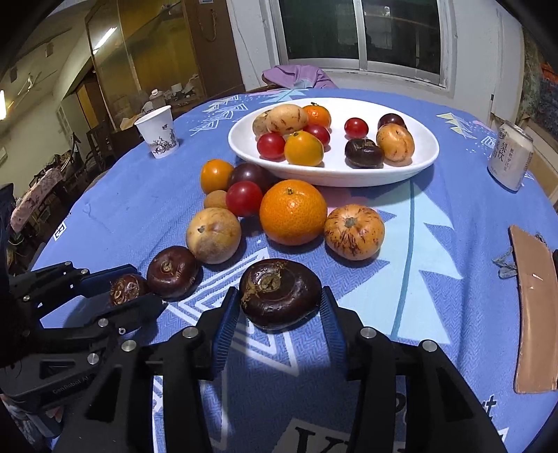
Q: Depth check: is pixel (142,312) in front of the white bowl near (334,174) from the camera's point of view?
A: Yes.
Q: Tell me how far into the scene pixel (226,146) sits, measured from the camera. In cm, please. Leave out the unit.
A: 29.9
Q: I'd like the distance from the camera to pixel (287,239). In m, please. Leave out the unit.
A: 0.142
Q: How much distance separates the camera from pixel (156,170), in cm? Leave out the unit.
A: 29.4
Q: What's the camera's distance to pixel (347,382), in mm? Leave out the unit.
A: 93
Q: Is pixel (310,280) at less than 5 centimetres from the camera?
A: No.
